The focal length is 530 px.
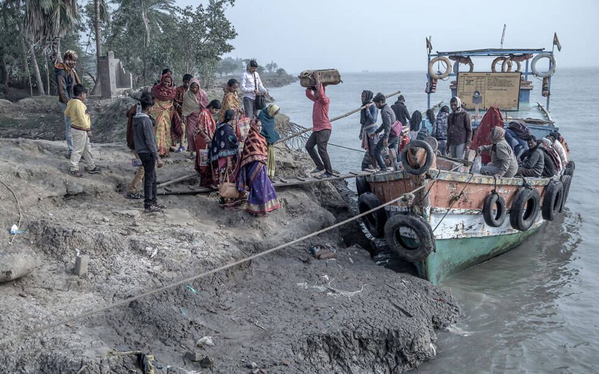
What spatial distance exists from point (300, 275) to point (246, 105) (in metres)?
4.53

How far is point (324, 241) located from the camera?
7611 mm

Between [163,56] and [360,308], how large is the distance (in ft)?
63.4

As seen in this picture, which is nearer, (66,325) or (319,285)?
(66,325)

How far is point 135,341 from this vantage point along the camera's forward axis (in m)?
4.92

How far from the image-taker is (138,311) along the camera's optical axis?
5.32 meters

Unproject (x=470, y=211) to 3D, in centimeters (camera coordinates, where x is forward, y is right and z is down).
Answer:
(748, 241, 34)

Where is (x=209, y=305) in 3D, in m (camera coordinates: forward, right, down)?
(5.70, -0.96, 1.27)

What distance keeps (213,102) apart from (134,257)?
3232 mm

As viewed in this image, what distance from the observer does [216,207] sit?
7766 mm

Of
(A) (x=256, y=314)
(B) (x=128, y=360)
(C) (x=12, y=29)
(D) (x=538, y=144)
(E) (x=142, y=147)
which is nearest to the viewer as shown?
(B) (x=128, y=360)

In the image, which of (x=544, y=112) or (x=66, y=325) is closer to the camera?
(x=66, y=325)

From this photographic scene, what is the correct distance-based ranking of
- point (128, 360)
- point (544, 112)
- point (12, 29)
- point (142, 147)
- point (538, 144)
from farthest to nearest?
point (12, 29) > point (544, 112) > point (538, 144) > point (142, 147) > point (128, 360)

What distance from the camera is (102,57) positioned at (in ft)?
61.7

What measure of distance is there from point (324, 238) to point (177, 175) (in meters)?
2.69

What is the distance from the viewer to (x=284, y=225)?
25.0ft

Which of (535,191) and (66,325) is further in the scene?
(535,191)

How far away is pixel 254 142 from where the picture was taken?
23.8 feet

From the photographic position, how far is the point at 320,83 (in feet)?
27.3

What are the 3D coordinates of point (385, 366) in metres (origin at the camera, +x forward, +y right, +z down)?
(5.53, 0.89, 1.87)

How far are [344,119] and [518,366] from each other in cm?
2904

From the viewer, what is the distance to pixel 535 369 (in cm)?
589

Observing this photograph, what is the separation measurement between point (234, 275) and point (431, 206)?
2720mm
